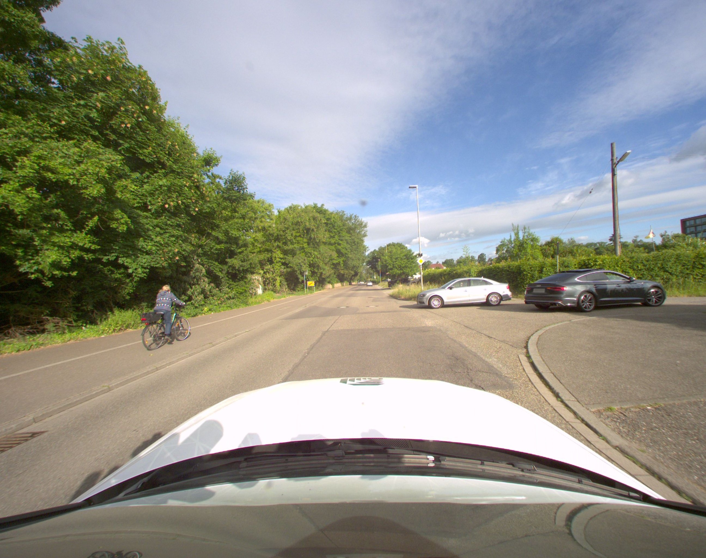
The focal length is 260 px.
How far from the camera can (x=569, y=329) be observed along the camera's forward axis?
6.10 metres

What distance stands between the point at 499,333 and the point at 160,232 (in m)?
12.9

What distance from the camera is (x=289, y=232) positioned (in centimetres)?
3441

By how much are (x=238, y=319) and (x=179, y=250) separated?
3.96 meters

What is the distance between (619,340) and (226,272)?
64.2 feet

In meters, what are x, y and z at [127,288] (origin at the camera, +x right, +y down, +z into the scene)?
(-9.48, 0.44, 10.87)

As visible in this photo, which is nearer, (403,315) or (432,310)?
(403,315)

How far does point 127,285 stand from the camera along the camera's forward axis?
423 inches

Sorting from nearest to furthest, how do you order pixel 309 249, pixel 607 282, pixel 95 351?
pixel 95 351 → pixel 607 282 → pixel 309 249

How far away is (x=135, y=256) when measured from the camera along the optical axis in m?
9.87

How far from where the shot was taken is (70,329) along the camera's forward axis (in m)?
9.24

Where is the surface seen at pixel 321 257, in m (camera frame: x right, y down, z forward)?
(-5.44, -2.93, 39.17)

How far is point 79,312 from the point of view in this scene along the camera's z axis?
10.4m

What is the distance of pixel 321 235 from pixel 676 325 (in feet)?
119

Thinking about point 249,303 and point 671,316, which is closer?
point 671,316

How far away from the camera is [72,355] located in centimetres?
621

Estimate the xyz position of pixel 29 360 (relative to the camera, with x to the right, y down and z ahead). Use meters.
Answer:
(-7.36, 1.83, 5.92)

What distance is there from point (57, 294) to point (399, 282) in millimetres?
35216

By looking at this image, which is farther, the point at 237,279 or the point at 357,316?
the point at 237,279

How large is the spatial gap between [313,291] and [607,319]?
1406 inches

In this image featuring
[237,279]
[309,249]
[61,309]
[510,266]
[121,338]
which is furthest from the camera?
[309,249]

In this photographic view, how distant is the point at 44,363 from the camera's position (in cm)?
564

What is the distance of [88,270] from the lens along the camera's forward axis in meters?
9.89
